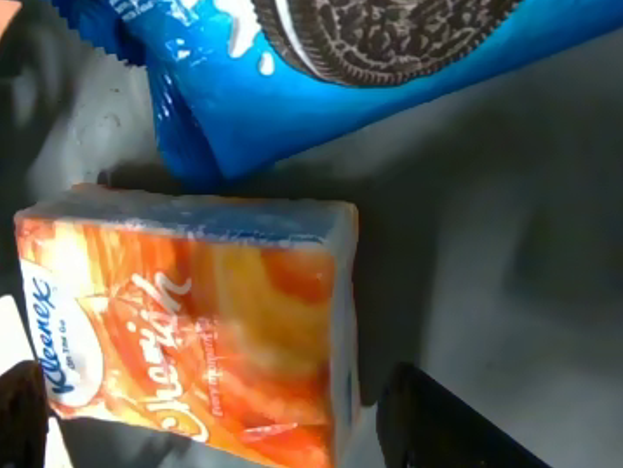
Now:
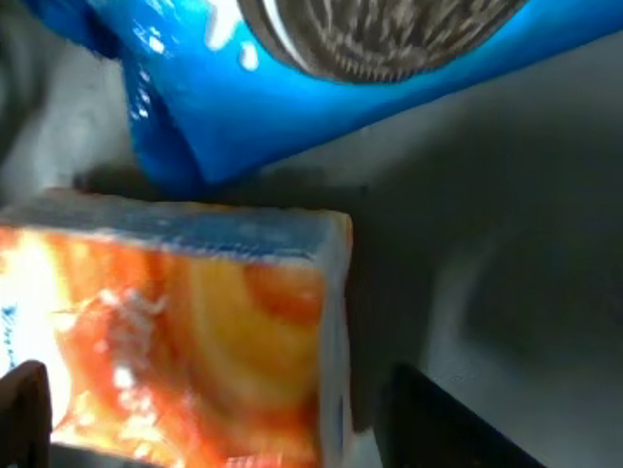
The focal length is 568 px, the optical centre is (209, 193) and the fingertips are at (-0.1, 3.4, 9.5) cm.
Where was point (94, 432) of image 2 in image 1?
[124, 406]
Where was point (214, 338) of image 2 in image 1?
[235, 316]
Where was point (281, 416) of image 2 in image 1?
[295, 386]
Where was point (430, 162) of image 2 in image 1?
[428, 156]
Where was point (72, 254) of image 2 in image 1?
[104, 243]
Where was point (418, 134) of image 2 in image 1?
[416, 131]
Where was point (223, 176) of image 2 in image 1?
[240, 171]
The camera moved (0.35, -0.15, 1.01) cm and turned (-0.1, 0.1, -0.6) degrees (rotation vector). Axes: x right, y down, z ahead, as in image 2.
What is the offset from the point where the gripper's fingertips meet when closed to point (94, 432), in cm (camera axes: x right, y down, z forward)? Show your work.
Match in image 1: (124, 406)
Lens distortion: small
With the camera's turn undone = (124, 406) rotated by (0.1, -0.1, 0.6) degrees = (121, 404)
Parallax in y = 404 - 432 = -28 px
Pixels from centre = 404 - 193 = 211 px
Depth = (focal length × move down - pixels from centre × move ahead) / parallax = (568 × (-0.15) - 211 × 1.01) / (-28) = (-85.2 - 213.11) / (-28) = -298.31 / (-28) = 10.7 cm
Right of the camera = (x - centre x) × depth / focal length = (94 - 209) × 10.7 / 568 = -2.2 cm
Down from the camera = (y - centre y) × depth / focal length = (432 - 193) × 10.7 / 568 = 4.5 cm
Offset = (right, down, depth) - fingertips = (-2.2, 4.5, 10.7) - (-0.1, 3.4, 9.5) = (-2.1, 1.1, 1.2) cm
Between the fingers? maybe
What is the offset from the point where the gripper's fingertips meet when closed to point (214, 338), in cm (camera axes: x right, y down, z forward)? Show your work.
Match in image 1: (235, 316)
Lens distortion: small
With the camera's turn undone = (235, 316) rotated by (0.1, -0.1, 0.6) degrees = (233, 315)
Parallax in y = 315 - 338 = -23 px
Pixels from centre = 315 - 193 = 122 px
Depth = (focal length × move down - pixels from centre × move ahead) / parallax = (568 × (-0.15) - 122 × 1.01) / (-23) = (-85.2 - 123.22) / (-23) = -208.42 / (-23) = 9.1 cm
Right of the camera = (x - centre x) × depth / focal length = (214 - 209) × 9.1 / 568 = 0.1 cm
Down from the camera = (y - centre y) × depth / focal length = (338 - 193) × 9.1 / 568 = 2.3 cm
Offset = (right, down, depth) - fingertips = (0.1, 2.3, 9.1) - (-0.1, 3.4, 9.5) = (0.2, -1.1, -0.4) cm
Between the fingers? maybe
